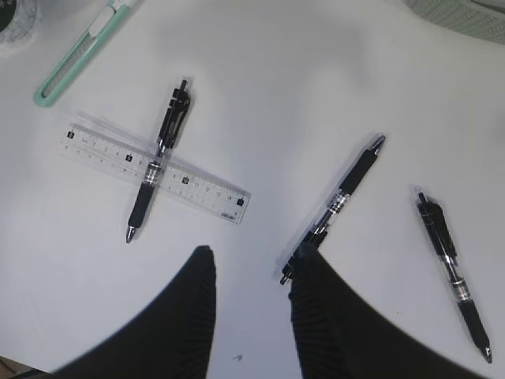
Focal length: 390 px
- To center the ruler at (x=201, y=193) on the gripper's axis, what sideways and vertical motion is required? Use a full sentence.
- To line the gripper up with the ruler at (x=201, y=193) in its own frame, it should move 1.5 inches to the left and 3.2 inches down.
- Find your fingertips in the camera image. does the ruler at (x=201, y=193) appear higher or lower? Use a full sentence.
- The ruler at (x=201, y=193) is higher in the camera image.
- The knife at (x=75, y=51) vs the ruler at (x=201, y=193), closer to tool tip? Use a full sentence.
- Between the knife at (x=75, y=51) and the ruler at (x=201, y=193), the end effector is closest to the ruler.
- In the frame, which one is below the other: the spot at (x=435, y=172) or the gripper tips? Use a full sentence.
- In the frame, the gripper tips are below the spot at (x=435, y=172).
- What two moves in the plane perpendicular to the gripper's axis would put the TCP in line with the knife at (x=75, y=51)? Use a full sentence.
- The in-plane displacement from the gripper axis to the knife at (x=75, y=51) amounts to 5.7 inches to the left and 1.2 inches up.
